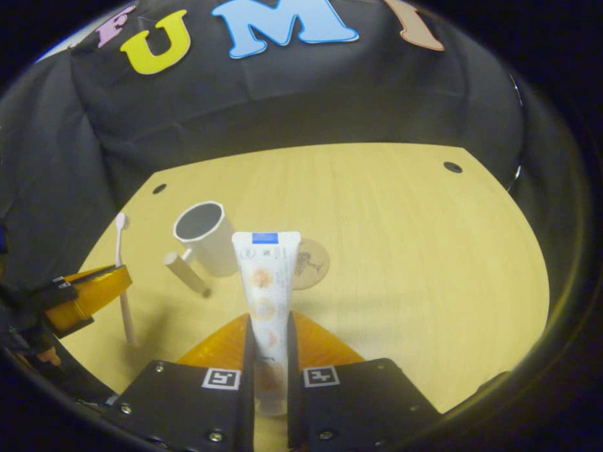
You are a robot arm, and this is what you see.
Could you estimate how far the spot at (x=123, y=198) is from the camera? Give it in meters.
0.777

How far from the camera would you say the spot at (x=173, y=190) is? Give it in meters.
0.520

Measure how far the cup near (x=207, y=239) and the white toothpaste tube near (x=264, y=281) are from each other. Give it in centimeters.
14.7

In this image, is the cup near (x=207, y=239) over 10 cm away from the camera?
yes

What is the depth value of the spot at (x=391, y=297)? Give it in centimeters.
24.2

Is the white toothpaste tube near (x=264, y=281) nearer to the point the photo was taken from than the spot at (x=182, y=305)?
yes

